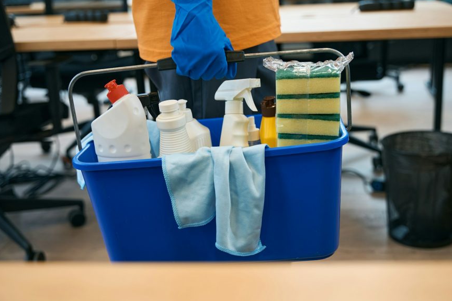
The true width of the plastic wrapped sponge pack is 85 millimeters.
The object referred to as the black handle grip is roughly 126 millimeters long.
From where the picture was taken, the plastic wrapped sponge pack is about 1034 millimeters away.
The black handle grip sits 1121 millimeters from the camera.
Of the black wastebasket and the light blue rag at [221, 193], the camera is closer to the light blue rag.
